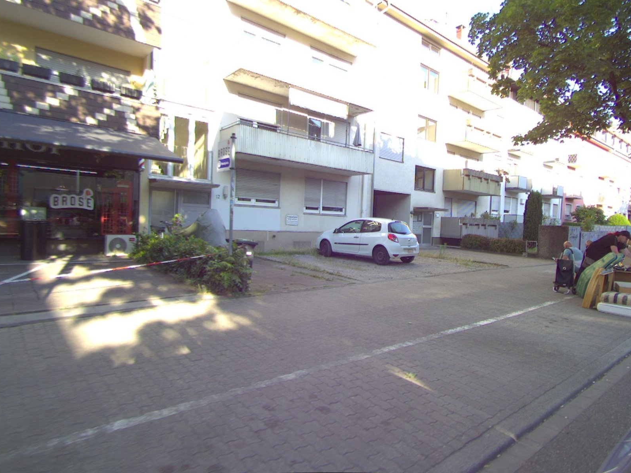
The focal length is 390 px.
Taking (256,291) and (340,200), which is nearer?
(256,291)

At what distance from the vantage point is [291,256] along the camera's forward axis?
13883mm

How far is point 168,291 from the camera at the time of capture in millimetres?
7027

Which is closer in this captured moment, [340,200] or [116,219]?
[116,219]

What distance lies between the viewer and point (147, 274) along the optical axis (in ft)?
28.2

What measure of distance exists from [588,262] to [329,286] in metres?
6.11

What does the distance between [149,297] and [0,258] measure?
626cm

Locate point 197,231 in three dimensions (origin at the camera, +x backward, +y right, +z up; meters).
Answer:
(-10.08, -2.98, 0.12)

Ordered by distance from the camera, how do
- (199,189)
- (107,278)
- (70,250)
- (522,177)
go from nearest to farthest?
(107,278), (70,250), (199,189), (522,177)

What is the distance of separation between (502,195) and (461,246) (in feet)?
30.5

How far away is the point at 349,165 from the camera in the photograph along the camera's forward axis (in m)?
16.4

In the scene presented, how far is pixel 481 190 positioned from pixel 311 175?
13.1 m

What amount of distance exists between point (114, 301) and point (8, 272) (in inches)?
148

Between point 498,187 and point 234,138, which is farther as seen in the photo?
point 498,187

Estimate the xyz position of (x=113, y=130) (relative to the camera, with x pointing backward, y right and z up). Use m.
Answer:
(-10.53, -5.31, 2.71)

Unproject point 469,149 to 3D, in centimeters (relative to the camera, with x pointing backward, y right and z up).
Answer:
(-2495, 998, 540)

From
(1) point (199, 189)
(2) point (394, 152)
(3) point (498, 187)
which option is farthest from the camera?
(3) point (498, 187)

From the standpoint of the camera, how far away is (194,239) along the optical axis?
8.47m

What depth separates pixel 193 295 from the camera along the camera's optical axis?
269 inches

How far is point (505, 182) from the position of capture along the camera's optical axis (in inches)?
1116

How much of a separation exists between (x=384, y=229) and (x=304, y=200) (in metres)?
5.06

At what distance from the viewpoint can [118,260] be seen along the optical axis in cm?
1067

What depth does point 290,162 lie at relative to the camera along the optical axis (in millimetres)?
15311
